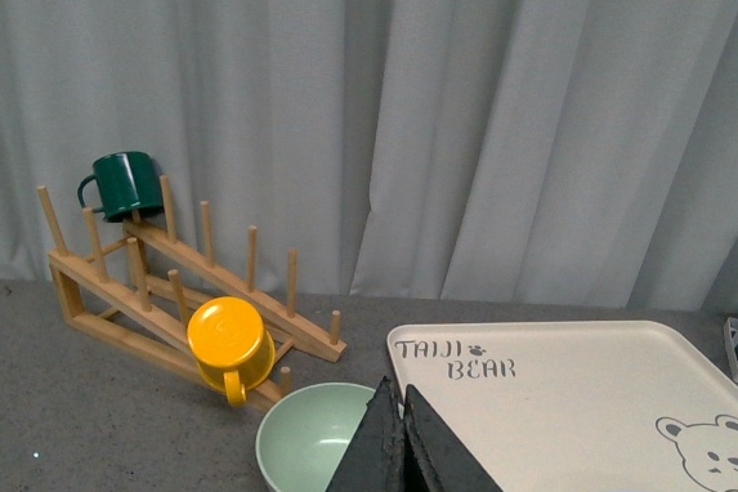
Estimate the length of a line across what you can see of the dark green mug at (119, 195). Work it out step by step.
Actual span ≈ 7.9 cm
Endpoints: (114, 154), (123, 220)
Span in pixels = √((123 - 114)² + (220 - 154)²) = 67 px
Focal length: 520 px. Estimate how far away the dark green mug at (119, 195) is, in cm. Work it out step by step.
Depth = focal length · actual span / span in pixels = 520 · 7.9 / 67 = 61.3 cm
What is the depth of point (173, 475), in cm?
44.3
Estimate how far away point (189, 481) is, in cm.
44.0
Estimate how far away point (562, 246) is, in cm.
67.4
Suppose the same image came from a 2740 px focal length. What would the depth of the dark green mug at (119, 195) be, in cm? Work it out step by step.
Depth = focal length · actual span / span in pixels = 2740 · 7.9 / 67 = 323.1 cm
